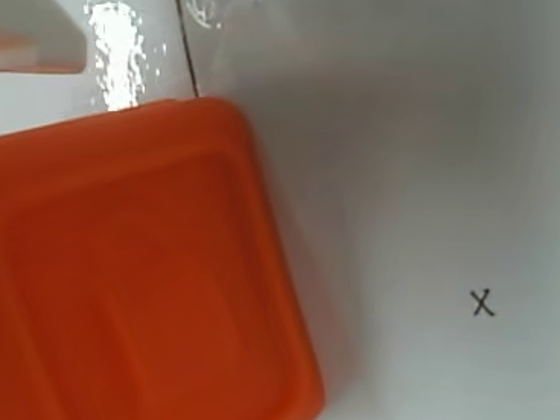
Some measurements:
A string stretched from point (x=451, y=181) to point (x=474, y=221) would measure 0.5 inches.
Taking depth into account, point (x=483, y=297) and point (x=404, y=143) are 1.8 inches apart.
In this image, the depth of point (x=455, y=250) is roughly 6.8 inches.
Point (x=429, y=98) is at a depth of 6.4 inches.
